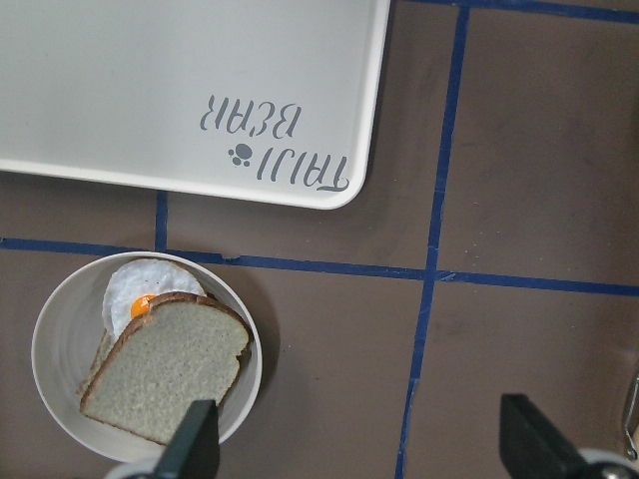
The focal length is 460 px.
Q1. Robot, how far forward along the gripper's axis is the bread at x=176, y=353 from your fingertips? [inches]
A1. 9.0 inches.

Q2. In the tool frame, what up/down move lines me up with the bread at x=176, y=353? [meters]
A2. Down 0.065 meters.

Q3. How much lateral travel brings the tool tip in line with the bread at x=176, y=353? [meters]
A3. Left 0.136 meters.

